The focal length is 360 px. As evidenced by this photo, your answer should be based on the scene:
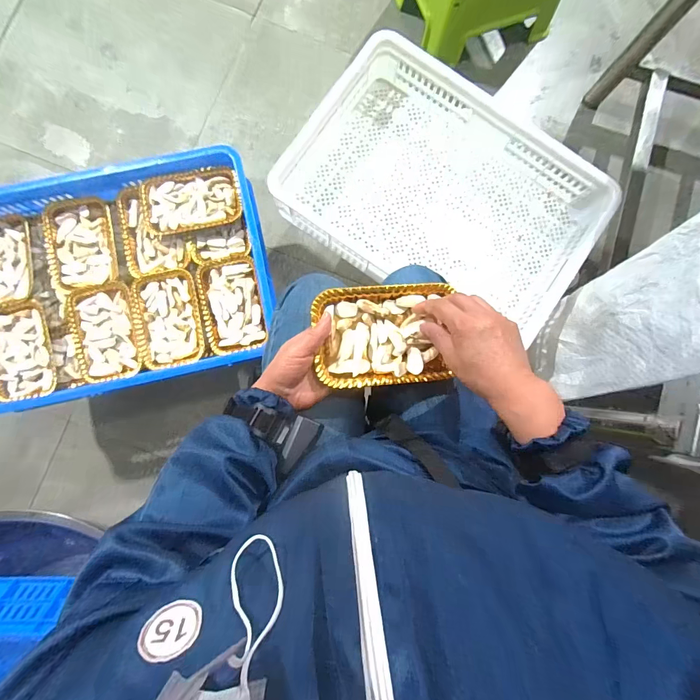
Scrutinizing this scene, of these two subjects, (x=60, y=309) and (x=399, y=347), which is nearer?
(x=399, y=347)

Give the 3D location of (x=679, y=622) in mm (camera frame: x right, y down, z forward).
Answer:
(157, 130, 170)

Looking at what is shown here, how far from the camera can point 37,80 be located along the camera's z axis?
886 mm

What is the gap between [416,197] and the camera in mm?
764

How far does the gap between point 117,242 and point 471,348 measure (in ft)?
2.26

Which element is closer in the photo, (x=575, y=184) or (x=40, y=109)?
(x=575, y=184)

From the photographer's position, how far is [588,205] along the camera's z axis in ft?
2.40

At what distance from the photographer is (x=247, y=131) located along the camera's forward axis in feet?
3.01

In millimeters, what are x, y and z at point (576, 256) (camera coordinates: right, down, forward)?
(436, -179, 683)

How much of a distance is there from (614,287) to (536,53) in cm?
83.1

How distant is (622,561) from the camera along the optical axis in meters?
0.21

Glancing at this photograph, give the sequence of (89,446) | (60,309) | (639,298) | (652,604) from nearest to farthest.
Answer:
(652,604)
(639,298)
(60,309)
(89,446)

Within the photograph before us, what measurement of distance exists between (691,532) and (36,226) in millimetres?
1837

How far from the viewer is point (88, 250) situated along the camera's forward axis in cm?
68.7

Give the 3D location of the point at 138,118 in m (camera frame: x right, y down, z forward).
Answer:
(-0.529, -0.580, 0.889)

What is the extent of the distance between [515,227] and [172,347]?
746mm

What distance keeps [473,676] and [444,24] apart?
45.83 inches

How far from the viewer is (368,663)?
0.16 metres

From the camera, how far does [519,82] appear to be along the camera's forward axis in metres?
1.00

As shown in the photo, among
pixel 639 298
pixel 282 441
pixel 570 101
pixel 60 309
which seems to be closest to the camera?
pixel 282 441

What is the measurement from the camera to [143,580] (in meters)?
0.28

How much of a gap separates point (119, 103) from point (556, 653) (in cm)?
124.3
